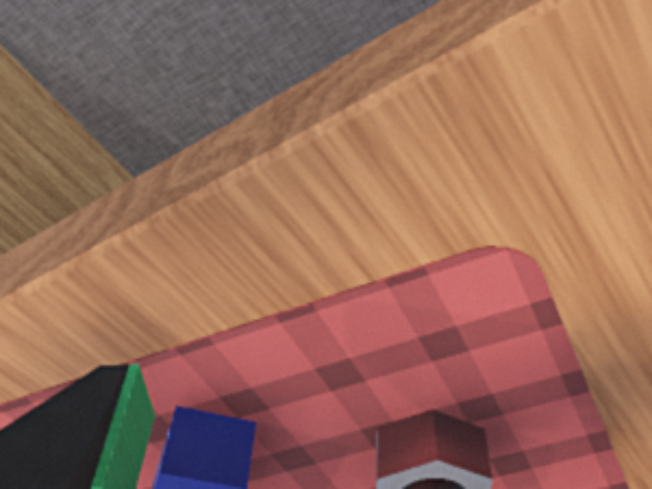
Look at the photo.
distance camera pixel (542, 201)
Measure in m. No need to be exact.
0.16 meters.
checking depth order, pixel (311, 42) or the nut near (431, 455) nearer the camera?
The nut near (431, 455).
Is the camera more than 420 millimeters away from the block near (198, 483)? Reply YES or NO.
NO.
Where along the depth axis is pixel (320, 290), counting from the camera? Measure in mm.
181 millimeters.
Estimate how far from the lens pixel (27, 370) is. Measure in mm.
204 millimeters.
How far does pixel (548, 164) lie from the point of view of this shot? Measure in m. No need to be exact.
0.15 meters.
